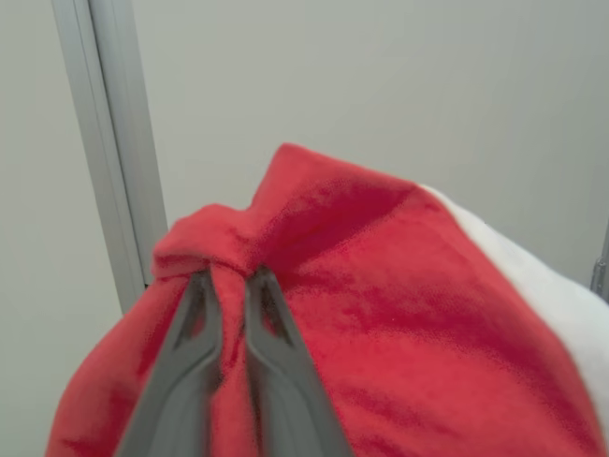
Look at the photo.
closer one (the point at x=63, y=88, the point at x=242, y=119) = The point at x=63, y=88
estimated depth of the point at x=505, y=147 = 78.4 cm
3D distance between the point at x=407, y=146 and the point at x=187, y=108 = 32.4 cm
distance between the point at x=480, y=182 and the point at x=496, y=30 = 22.2 cm
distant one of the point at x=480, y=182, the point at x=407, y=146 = The point at x=480, y=182
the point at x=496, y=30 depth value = 69.9 cm
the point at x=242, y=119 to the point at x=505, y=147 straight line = 48.6 cm
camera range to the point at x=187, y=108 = 45.0 cm
